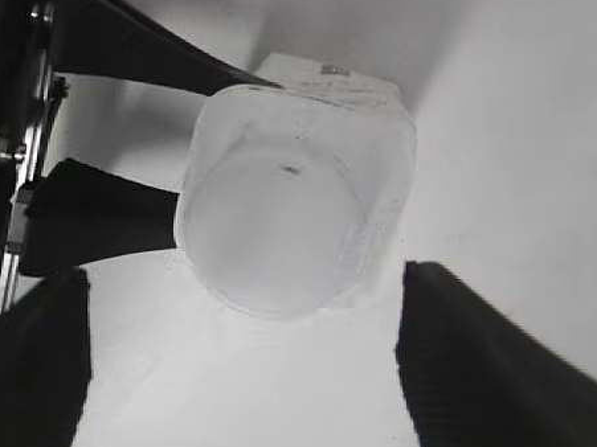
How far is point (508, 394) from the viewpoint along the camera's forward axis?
0.266 ft

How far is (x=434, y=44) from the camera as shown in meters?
0.24

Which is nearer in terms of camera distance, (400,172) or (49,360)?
(49,360)

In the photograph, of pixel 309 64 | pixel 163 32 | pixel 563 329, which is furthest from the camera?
pixel 563 329

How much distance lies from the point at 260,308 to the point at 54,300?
54 mm

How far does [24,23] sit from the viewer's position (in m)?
0.17

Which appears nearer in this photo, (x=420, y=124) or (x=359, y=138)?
(x=359, y=138)

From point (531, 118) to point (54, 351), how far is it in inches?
7.68

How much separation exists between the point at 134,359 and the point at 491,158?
175mm

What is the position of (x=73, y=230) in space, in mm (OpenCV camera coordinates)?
(-66, 2, 186)

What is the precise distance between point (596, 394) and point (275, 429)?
0.23 m

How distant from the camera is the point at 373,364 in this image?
279 millimetres

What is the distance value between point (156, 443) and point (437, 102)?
19.8 centimetres

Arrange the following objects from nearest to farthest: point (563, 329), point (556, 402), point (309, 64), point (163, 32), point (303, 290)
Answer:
point (556, 402) → point (303, 290) → point (163, 32) → point (309, 64) → point (563, 329)

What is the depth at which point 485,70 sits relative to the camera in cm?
23.8

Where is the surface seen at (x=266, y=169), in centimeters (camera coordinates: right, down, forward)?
(-0.7, -1.1, 13.5)

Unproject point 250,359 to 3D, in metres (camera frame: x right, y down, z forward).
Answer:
(-0.021, 0.059, 0.285)

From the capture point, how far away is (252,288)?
0.470 feet

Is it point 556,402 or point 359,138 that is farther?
point 359,138

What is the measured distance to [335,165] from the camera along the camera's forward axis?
0.14 metres

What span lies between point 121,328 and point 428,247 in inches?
5.43

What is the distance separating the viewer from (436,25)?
235 millimetres

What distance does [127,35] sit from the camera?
17.4 cm
